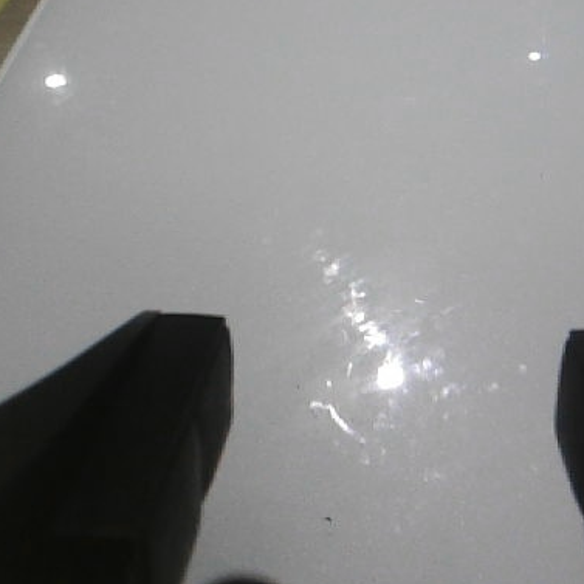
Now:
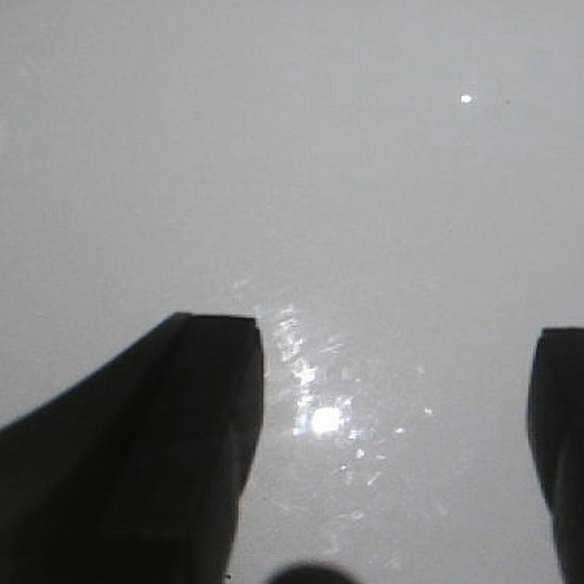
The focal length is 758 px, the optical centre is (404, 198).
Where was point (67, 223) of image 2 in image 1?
[156, 171]
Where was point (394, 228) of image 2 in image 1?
[477, 181]
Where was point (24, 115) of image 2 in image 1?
[113, 64]
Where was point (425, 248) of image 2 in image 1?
[509, 202]
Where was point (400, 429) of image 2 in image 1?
[484, 382]
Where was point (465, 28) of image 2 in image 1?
out of view
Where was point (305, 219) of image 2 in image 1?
[387, 170]
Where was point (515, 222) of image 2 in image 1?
out of view
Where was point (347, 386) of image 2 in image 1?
[430, 337]
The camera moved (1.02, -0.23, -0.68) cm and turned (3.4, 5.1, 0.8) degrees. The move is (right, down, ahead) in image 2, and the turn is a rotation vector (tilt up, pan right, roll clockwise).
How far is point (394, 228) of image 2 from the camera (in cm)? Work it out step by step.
Same point in image 1: (477, 181)
Lens distortion: small
With the camera's turn undone = (477, 181) rotated by (-3.4, -5.1, -0.8) degrees = (409, 225)
Parallax in x = 409 - 394 = 15 px
Pixels from centre = 409 - 404 = 5 px
Depth = (focal length * move right - pixels from centre * move ahead) / parallax = (758 * 1.02 - 5 * (-0.68)) / 15 = (773.16 - (-3.4)) / 15 = 776.56 / 15 = 51.8 cm
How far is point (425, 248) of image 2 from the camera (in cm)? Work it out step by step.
Same point in image 1: (509, 202)
Lens distortion: small
With the camera's turn undone = (509, 202) rotated by (-3.4, -5.1, -0.8) degrees = (441, 246)
Parallax in x = 441 - 425 = 16 px
Pixels from centre = 441 - 404 = 37 px
Depth = (focal length * move right - pixels from centre * move ahead) / parallax = (758 * 1.02 - 37 * (-0.68)) / 16 = (773.16 - (-25.16)) / 16 = 798.32 / 16 = 49.9 cm
